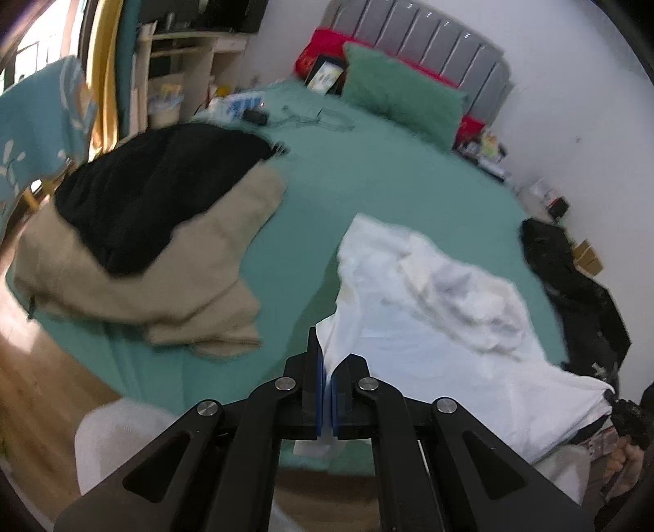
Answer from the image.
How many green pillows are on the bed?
There is one green pillow on the bed.
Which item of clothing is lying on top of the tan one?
A black garment is lying on top of the tan one.
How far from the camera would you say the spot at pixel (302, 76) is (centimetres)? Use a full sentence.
Looking through the camera, the spot at pixel (302, 76) is about 108.8 cm away.
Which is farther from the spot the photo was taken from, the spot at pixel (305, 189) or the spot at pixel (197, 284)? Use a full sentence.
From the camera's viewpoint, the farther of the spot at pixel (305, 189) and the spot at pixel (197, 284) is the spot at pixel (305, 189).
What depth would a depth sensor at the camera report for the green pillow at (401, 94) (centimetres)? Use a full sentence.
In this image, the depth of the green pillow at (401, 94) is roughly 94.9 cm.
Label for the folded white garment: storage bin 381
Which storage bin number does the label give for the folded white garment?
The label says the folded white garment goes in storage bin 381.
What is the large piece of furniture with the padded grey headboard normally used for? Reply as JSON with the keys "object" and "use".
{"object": "bed", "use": "sleeping or resting on"}
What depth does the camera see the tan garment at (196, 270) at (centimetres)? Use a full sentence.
The tan garment at (196, 270) lies at roughly 21.1 cm from the camera.
